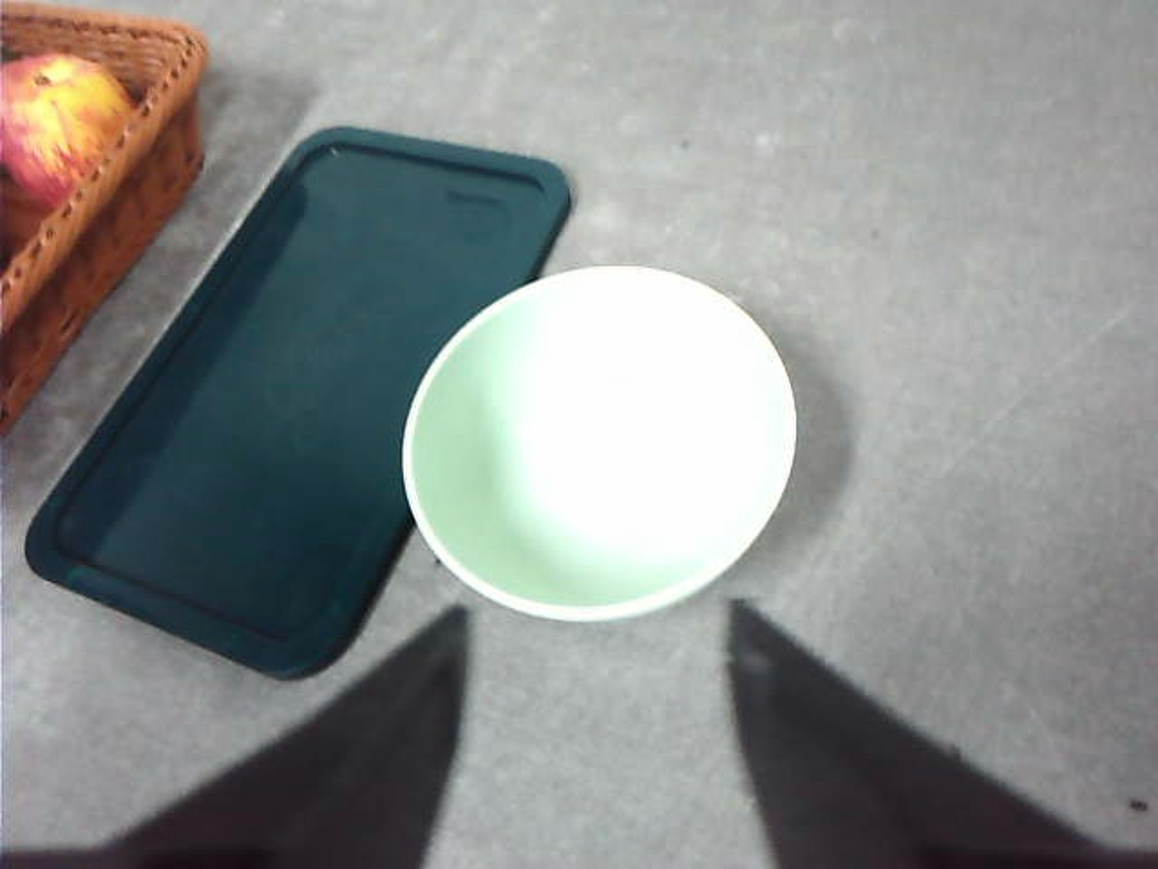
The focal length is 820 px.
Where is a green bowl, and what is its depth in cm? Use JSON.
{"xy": [601, 439], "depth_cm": 34.4}
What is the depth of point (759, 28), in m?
0.442
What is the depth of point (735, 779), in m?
0.273
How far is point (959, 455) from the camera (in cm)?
31.2
